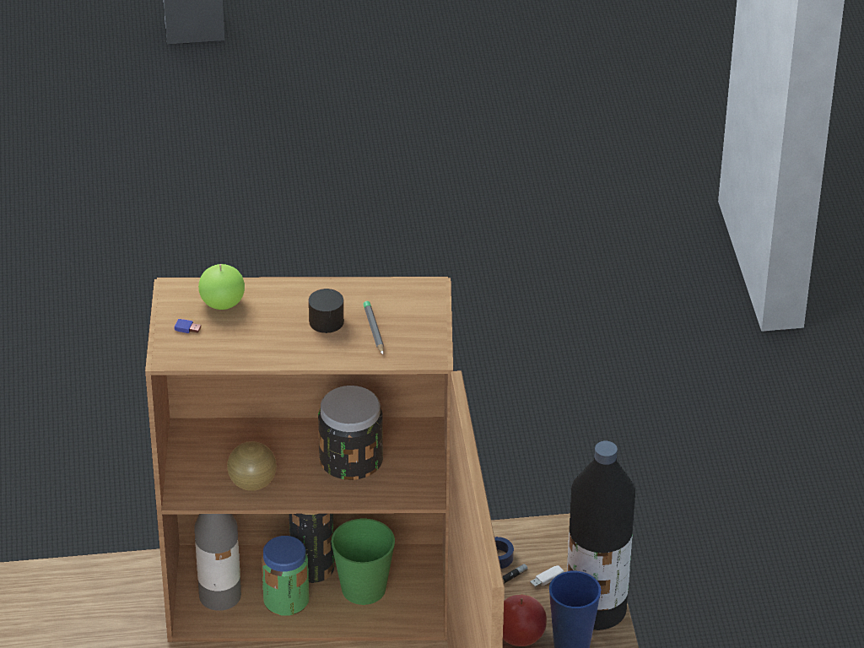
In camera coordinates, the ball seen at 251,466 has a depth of 3.70 m.
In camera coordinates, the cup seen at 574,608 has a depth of 3.79 m.
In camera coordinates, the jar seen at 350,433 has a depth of 3.71 m.
